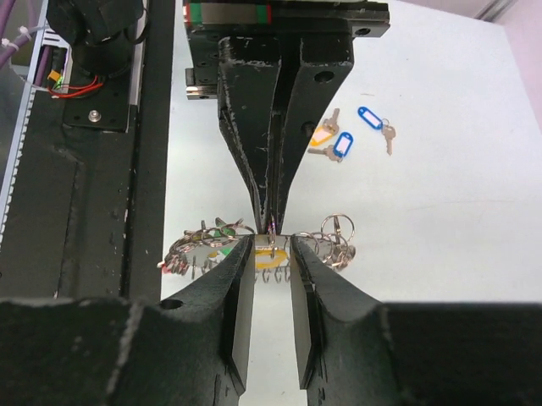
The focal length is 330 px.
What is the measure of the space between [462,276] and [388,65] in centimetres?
37.9

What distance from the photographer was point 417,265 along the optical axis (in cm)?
47.2

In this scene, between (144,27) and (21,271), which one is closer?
(21,271)

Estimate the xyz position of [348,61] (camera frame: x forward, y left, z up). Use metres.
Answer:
(0.124, -0.028, 0.054)

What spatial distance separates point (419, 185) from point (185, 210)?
0.359 meters

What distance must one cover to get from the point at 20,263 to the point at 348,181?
1.354ft

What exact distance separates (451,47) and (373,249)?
47.8 centimetres

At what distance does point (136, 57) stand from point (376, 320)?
515 mm

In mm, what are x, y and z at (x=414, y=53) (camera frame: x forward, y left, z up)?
(621, -264, 287)

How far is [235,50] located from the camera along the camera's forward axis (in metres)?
0.117

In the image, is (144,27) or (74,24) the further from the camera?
(144,27)

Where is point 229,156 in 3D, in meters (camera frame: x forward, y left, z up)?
(0.452, 0.061, 0.067)

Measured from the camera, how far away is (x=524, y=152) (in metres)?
0.612

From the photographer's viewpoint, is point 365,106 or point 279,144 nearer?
point 279,144

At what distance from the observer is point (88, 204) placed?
380 mm

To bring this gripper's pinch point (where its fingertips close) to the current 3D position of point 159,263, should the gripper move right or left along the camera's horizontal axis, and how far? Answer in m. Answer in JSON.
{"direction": "left", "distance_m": 0.130}

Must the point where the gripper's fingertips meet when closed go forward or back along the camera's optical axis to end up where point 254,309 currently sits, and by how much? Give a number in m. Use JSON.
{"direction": "forward", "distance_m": 0.243}

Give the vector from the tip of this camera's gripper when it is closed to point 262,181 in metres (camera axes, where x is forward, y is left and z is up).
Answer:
(0.030, 0.005, 0.030)

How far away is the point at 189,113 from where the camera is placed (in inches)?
18.02

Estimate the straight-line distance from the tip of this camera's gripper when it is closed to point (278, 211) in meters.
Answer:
0.047

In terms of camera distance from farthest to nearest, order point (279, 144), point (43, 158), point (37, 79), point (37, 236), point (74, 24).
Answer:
point (37, 79) > point (43, 158) > point (37, 236) > point (74, 24) > point (279, 144)

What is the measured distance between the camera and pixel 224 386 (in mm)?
72

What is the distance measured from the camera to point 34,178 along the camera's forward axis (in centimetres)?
37.3

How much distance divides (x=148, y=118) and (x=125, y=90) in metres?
0.045

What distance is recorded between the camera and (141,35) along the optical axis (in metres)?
0.447

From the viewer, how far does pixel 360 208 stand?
18.79 inches

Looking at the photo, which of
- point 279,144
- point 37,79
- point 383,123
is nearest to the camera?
point 279,144
